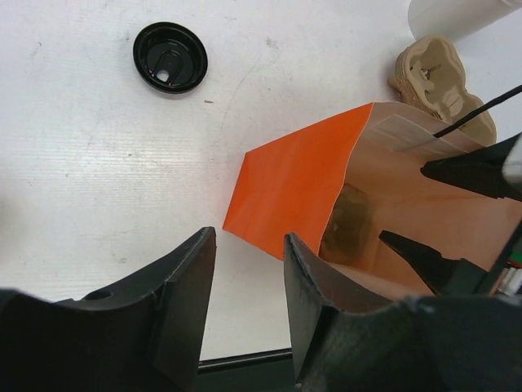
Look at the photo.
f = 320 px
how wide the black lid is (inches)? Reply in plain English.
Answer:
Just about 3.5 in.
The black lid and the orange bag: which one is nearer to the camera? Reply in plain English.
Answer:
That's the orange bag.
